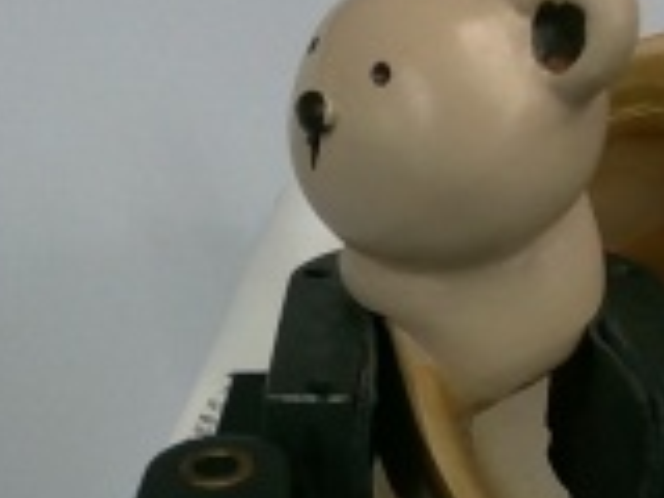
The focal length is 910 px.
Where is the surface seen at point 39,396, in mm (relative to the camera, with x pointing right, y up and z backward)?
(-52, -26, -164)

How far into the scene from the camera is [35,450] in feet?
0.520

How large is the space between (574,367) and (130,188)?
0.120m

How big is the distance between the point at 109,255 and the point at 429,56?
0.404 ft

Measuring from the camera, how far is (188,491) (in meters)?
0.067

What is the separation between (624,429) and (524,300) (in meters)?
0.014

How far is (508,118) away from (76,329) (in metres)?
0.122

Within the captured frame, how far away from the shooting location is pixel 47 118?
195mm

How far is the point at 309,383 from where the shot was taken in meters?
0.076

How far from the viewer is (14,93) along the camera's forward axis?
0.650ft

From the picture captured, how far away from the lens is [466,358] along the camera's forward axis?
82 mm

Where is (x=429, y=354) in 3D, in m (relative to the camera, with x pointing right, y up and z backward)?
(0.009, -0.010, -0.083)

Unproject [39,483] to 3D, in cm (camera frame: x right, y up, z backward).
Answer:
(-4.9, -4.0, -15.6)

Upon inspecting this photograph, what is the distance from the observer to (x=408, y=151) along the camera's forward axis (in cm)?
6.8

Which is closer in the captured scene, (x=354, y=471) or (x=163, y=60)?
(x=354, y=471)

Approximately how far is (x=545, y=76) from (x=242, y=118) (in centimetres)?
13.3

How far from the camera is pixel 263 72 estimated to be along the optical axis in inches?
7.94

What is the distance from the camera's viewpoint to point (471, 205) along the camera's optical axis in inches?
2.74

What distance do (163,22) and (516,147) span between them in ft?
0.514
